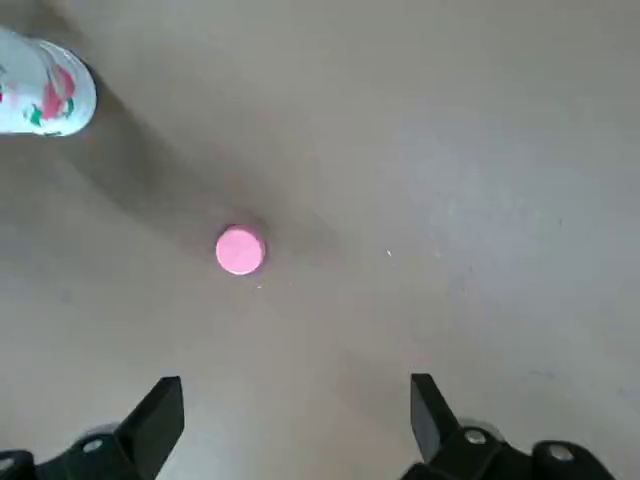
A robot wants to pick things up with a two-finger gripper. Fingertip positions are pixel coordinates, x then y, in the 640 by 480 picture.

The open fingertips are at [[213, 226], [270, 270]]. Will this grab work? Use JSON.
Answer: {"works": true}

